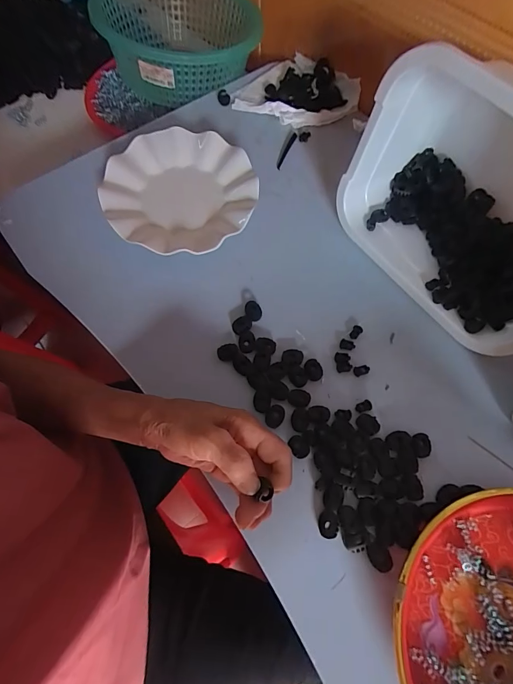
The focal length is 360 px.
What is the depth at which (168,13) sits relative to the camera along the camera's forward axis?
25.76 inches

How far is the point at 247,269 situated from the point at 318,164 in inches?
7.50

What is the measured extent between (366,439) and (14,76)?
884 millimetres

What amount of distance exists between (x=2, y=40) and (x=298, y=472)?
3.166 ft

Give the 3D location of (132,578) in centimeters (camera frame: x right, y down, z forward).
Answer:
(-12.4, 23.5, 36.1)

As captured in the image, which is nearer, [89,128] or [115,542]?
[115,542]

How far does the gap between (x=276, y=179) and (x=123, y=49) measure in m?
0.285

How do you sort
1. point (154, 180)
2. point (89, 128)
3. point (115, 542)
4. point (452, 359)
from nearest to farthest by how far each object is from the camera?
point (115, 542), point (452, 359), point (154, 180), point (89, 128)

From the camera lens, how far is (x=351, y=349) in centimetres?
38.1

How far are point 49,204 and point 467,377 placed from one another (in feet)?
1.873

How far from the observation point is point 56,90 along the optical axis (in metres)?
0.663

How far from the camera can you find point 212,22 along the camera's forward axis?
0.645 meters

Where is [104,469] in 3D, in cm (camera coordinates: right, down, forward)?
(-15.9, 13.4, 38.0)

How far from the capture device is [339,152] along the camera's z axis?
481mm

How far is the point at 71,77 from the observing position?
2.190 ft

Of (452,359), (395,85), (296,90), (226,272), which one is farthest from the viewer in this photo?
(296,90)

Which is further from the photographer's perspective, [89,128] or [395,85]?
[89,128]

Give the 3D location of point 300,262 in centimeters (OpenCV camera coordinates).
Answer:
(5.3, -9.4, 42.9)

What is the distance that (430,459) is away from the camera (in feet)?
1.099

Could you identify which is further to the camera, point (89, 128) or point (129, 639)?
point (89, 128)

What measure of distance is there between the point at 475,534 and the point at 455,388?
130mm

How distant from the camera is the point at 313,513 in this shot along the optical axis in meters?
0.322

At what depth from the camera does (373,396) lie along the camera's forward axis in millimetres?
361
